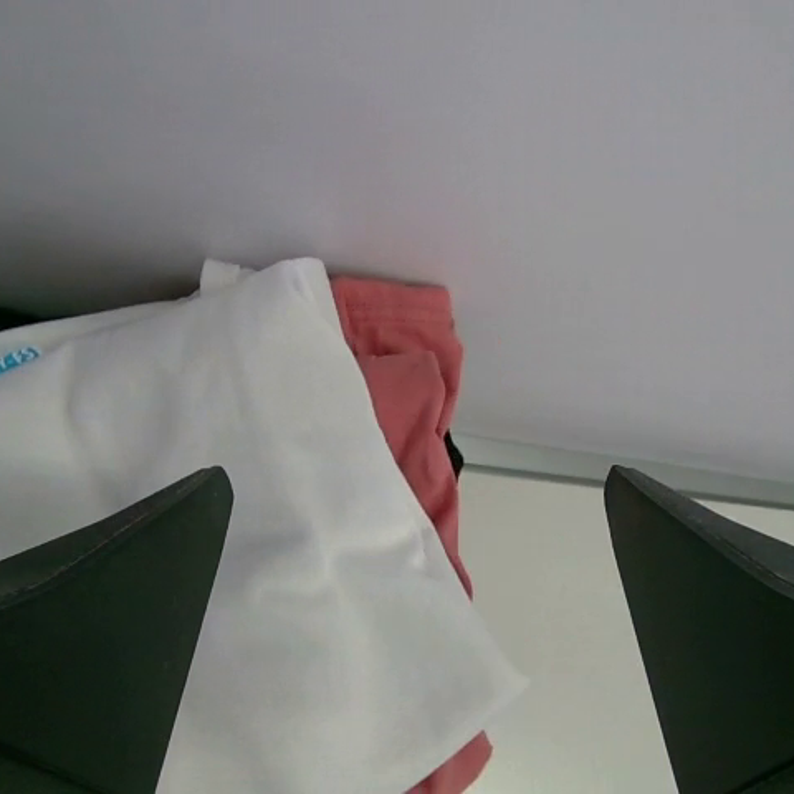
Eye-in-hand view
- From where this photo was taken, how far away is the pink shirt at x=411, y=381?
(A) 514 millimeters
(B) 968 millimeters
(C) 273 millimeters
(D) 1821 millimeters
- C
- From where this photo was taken, how far away is the white shirt at x=286, y=513?
(A) 219 millimeters
(B) 106 millimeters
- A
- Is the white shirt at x=286, y=513 to the gripper's left or to its right?
(A) left
(B) right
- A
- For this frame, decide whether the end effector is aligned with the pink shirt at x=411, y=381 to within 50 millimeters.
(A) Yes
(B) No
- B
